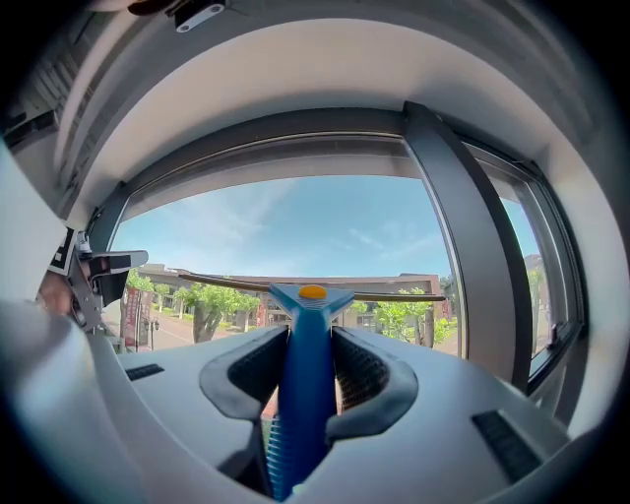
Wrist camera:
When the spot at pixel <324, 333> and the spot at pixel <438, 166> are compared by camera distance, the farther is the spot at pixel <438, 166>.
When the spot at pixel <240, 339> and the spot at pixel <329, 136> are compared by camera distance, the farther is the spot at pixel <329, 136>.
When the spot at pixel <322, 377> and the spot at pixel <350, 146> are compared by camera distance, the farther is the spot at pixel <350, 146>.
As far as I can tell, the spot at pixel <254, 156> is 0.534 meters from the camera.
The direct distance between the spot at pixel <438, 166> and the spot at pixel <254, 156> works out to 0.641 meters.
The real-world distance between the spot at pixel <350, 146> and the spot at pixel <329, 136> is approximately 0.095 meters.
